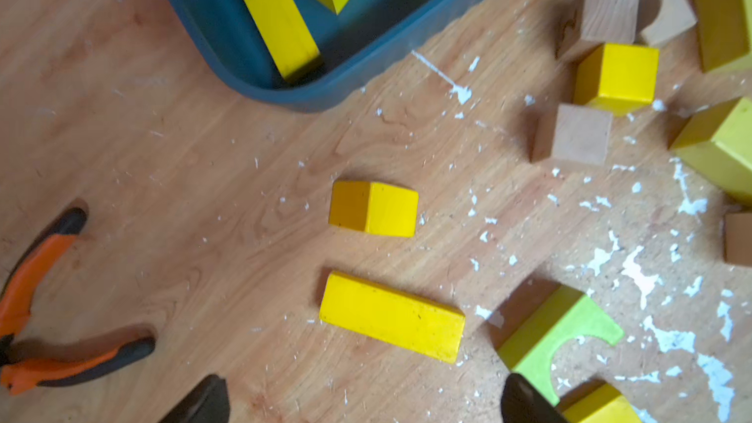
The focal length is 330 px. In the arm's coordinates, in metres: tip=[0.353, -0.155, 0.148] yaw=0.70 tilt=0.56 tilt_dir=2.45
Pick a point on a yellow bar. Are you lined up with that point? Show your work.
Yellow bar: pixel (417, 324)
Where the gripper would land: (381, 302)
Error right in the image ≈ 0.023 m
Error up in the image ≈ -0.012 m
Image right, in the arm's axes = (cos(yaw), sin(yaw)) = (cos(0.70), sin(0.70)) = (0.765, 0.644)
Image up, in the arm's axes = (-sin(yaw), cos(yaw)) = (-0.644, 0.765)
Move = error right · image right + error up · image up = 0.023 · (0.765, 0.644) + (-0.012) · (-0.644, 0.765) = (0.025, 0.006) m
Target = tip + move = (0.353, -0.155) + (0.025, 0.006) = (0.378, -0.149) m
Distance to move = √(0.025² + 0.006²) = 0.026 m
Lined up (within 0.02 m)? 0.026 ≥ 0.02, so no
